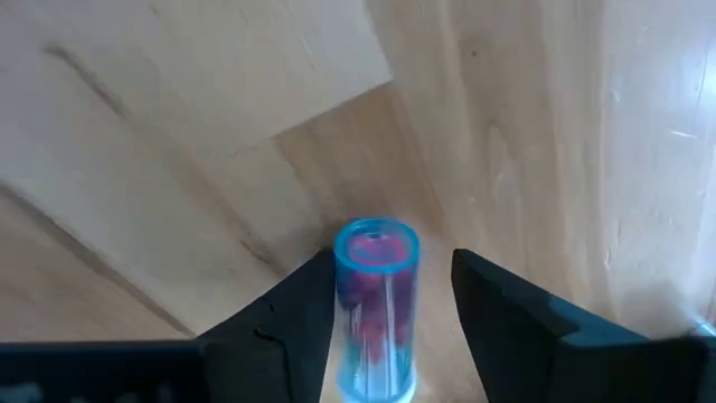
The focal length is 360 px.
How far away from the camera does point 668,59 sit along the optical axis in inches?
3.80

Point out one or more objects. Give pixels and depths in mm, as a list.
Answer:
- blue bottle (375, 302): 101 mm

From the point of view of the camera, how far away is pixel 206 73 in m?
0.077

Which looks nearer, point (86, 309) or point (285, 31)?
point (285, 31)

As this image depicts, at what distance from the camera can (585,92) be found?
9.7cm

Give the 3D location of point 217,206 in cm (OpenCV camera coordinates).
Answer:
(-3.9, 0.1, 9.4)

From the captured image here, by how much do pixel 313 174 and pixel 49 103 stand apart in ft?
0.188

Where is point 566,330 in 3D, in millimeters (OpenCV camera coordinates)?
(33, 22, 60)

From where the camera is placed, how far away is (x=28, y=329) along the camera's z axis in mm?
104

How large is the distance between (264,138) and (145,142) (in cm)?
2.6

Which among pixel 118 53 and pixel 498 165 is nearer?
pixel 118 53

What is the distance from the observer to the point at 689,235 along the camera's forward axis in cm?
14.1

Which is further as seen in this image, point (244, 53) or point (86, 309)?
point (86, 309)

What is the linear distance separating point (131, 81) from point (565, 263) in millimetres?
147

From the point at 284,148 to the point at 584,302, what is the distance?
142 millimetres

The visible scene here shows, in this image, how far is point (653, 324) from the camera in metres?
0.176

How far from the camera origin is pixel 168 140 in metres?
0.083

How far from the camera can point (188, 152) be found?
0.279 feet
